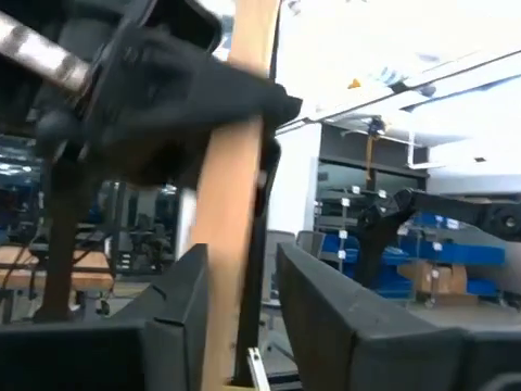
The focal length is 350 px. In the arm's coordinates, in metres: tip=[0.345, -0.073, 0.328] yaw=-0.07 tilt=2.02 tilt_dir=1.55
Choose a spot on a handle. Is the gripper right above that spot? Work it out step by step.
Handle: at (225, 325)
Where the gripper would land: (244, 310)
Offset right in the image ≈ -0.006 m
Offset up in the image ≈ 0.002 m
Image right, in the arm's axes = (cos(yaw), sin(yaw)) = (cos(-0.07), sin(-0.07)) = (0.998, -0.070)
Image up, in the arm's axes = (-sin(yaw), cos(yaw)) = (0.070, 0.998)
Move = offset right × image right + offset up × image up = -0.006 × (0.998, -0.070) + 0.002 × (0.070, 0.998) = (-0.006, 0.002) m
Target = tip + move = (0.345, -0.073) + (-0.006, 0.002) = (0.339, -0.071) m
Distance to move = √((-0.006)² + 0.002²) = 0.006 m
Lined up (within 0.02 m)? 0.006 < 0.02, so yes
